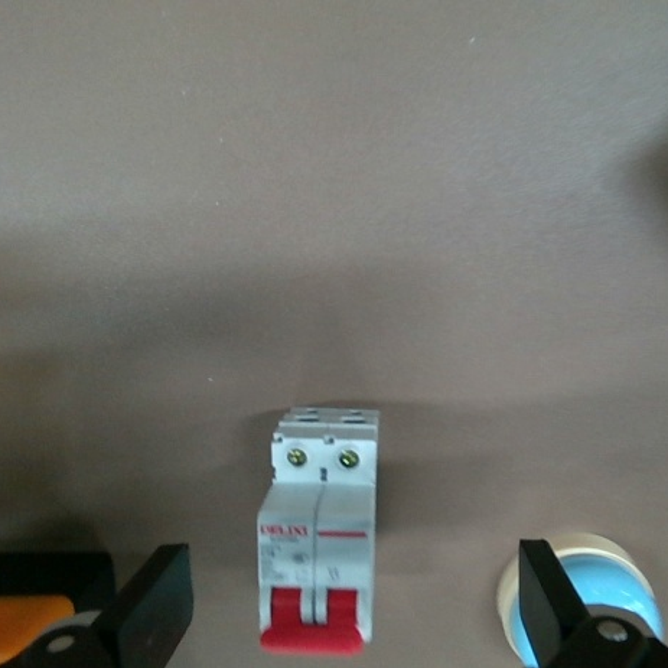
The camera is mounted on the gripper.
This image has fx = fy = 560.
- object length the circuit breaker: 0.084 m
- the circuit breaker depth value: 0.174 m
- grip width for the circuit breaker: 0.037 m
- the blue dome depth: 0.215 m
